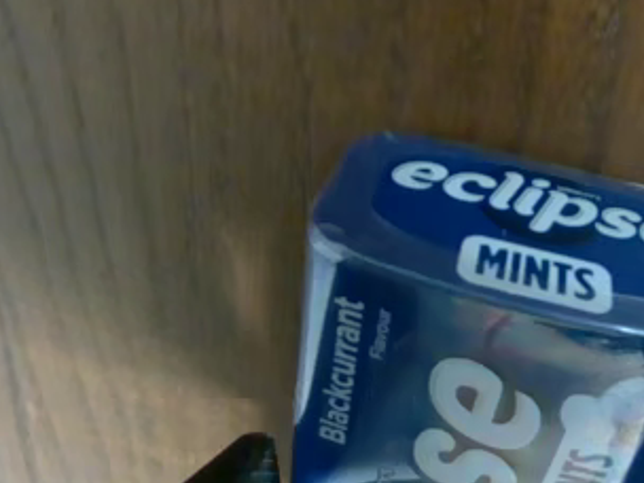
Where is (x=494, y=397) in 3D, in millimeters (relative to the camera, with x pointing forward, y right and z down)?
(59, 15, 14)

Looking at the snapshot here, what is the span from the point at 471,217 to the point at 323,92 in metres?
0.024

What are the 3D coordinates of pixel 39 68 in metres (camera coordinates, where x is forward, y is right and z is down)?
(0.086, -0.032, -0.020)

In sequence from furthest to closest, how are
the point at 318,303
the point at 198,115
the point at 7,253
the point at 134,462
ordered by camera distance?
the point at 134,462
the point at 7,253
the point at 198,115
the point at 318,303

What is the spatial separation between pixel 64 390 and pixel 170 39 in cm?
7.1

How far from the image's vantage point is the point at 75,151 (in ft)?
0.300

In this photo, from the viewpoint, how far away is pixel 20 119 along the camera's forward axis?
92 mm

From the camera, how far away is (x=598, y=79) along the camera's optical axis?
0.207 ft

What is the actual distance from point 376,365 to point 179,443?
0.070 metres

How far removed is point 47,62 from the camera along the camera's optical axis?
85mm

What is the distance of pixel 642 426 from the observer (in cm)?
5.6

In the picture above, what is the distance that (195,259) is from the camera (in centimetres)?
9.6

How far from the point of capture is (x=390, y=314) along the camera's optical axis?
58 millimetres

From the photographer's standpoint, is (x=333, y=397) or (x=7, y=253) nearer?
(x=333, y=397)

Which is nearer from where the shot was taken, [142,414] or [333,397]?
[333,397]

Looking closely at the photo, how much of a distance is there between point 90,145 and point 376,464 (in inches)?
2.05

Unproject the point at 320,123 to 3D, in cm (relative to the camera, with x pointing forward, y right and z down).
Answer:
(7.7, 0.0, -1.3)

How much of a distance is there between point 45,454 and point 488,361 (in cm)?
10.8

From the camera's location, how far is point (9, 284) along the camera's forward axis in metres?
0.112

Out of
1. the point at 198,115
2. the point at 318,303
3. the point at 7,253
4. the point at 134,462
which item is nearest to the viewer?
the point at 318,303

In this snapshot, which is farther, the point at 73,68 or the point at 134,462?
the point at 134,462

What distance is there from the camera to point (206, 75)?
79 mm

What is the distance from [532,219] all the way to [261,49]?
0.034 m
